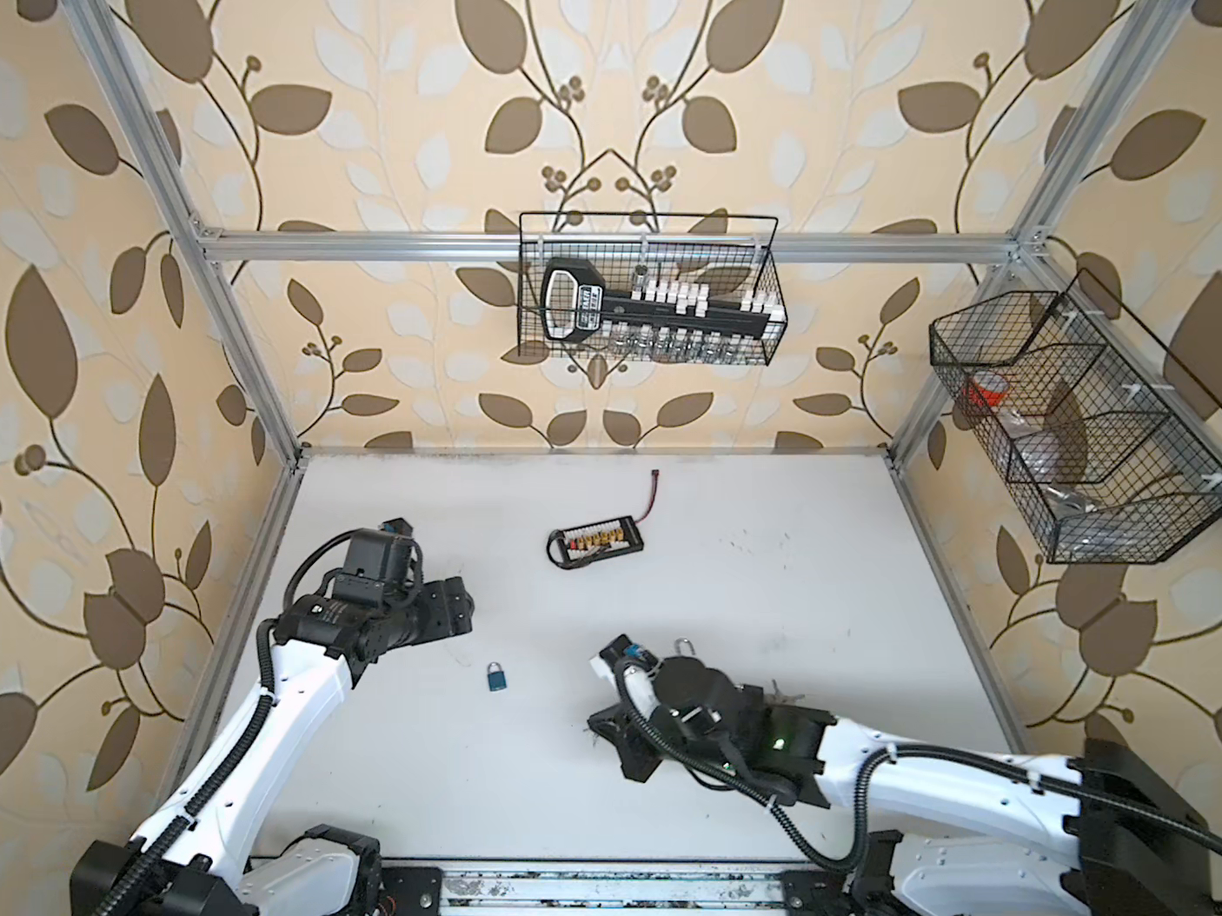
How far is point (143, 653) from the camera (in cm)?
85.6
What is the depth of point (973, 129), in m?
0.829
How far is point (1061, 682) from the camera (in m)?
0.869
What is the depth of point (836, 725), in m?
0.569
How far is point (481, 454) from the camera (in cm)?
123.9
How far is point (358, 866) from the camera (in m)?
0.649
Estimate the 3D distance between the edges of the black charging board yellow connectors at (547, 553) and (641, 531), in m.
0.165
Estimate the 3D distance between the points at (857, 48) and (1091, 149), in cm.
33.9
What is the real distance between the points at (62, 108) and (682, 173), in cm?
73.8
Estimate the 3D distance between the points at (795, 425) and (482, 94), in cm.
78.1
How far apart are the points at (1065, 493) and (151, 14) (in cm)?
120.1
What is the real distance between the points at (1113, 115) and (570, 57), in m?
0.671
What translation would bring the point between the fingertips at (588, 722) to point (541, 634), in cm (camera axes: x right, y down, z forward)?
-5.6, -11.2, -2.7
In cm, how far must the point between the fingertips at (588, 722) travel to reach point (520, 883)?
21.2
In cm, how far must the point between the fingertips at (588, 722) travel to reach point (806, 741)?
28.1
